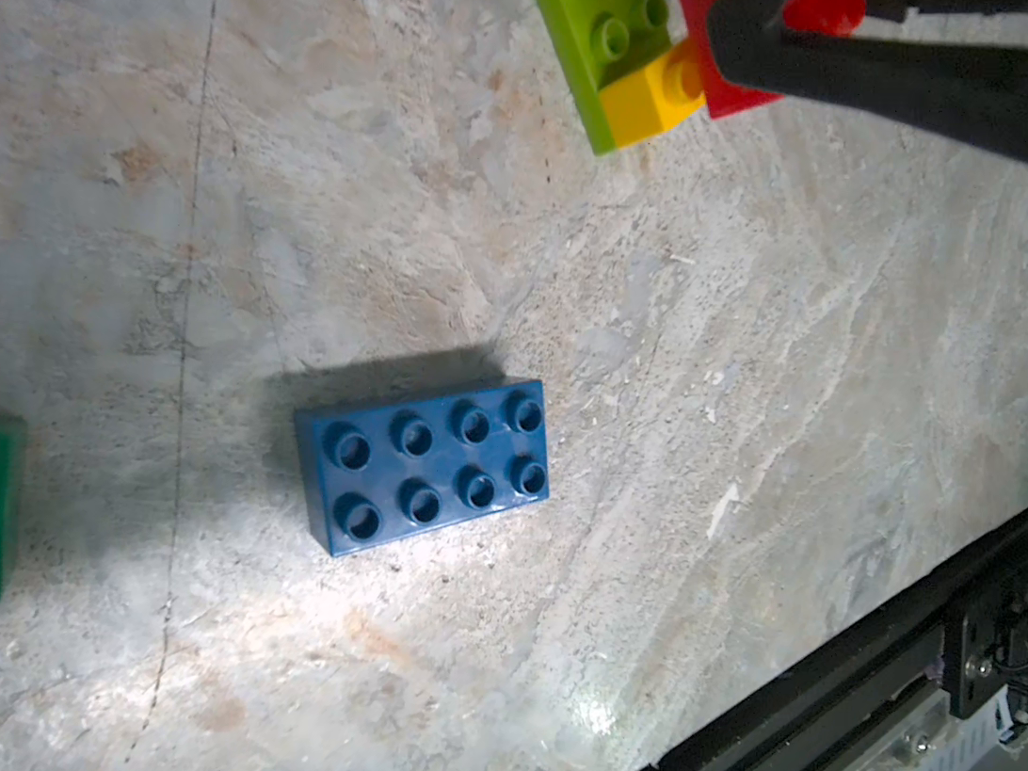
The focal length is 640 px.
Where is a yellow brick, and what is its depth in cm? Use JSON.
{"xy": [652, 99], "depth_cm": 16.2}
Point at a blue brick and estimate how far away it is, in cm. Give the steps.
Pixel: (408, 468)
Endpoints: (305, 485), (546, 451)
Span in the image = √((546 - 305)² + (485 - 451)²) = 243 px
True span ≈ 6.4 cm
Depth = focal length · true span / span in the image = 640 · 6.4 / 243 = 16.9 cm
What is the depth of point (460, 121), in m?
0.165
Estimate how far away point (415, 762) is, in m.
0.193
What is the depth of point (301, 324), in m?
0.155
